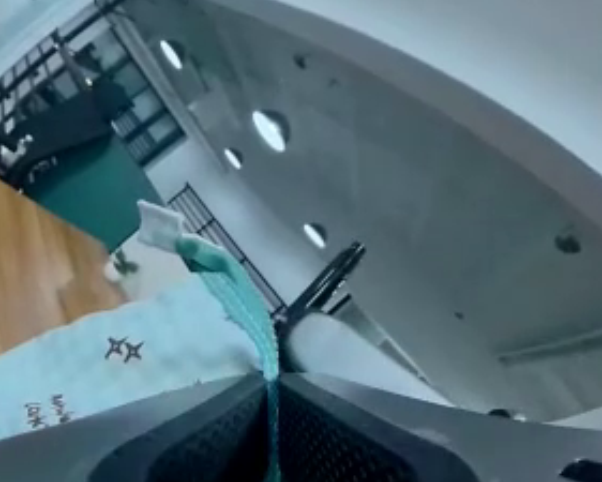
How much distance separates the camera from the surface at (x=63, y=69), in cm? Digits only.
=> 198.6
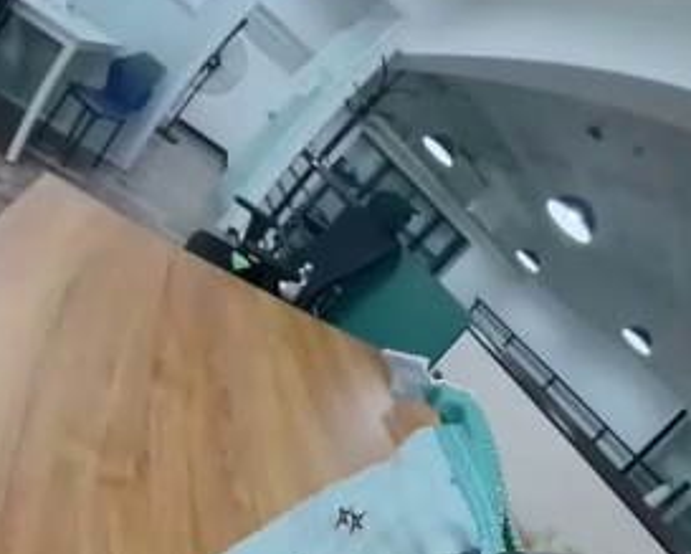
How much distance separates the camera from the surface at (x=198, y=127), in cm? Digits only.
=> 534.4
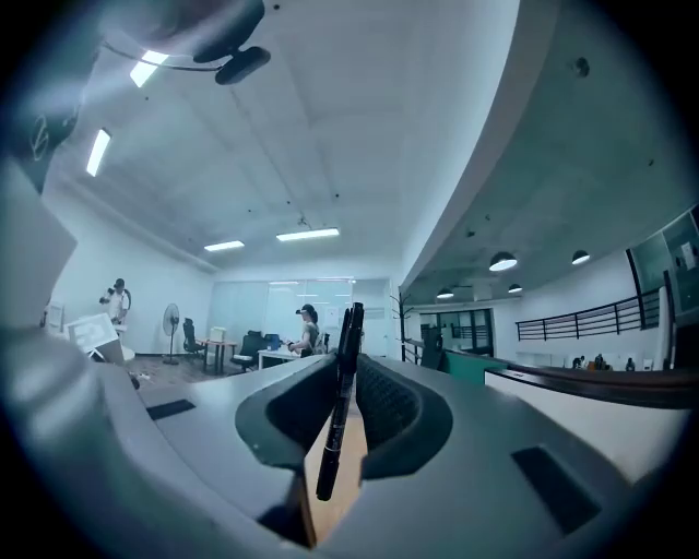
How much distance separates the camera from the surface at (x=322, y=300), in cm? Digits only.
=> 375.8
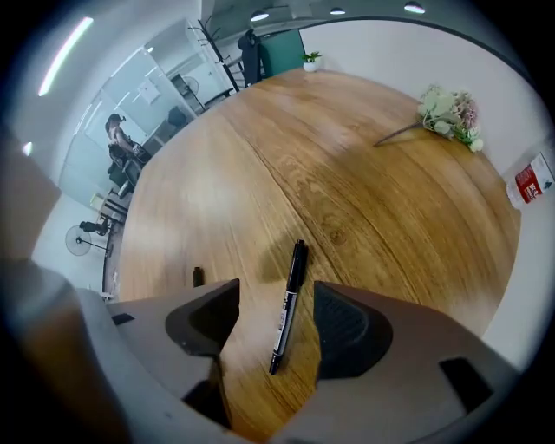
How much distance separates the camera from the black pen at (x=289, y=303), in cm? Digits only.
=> 11.2
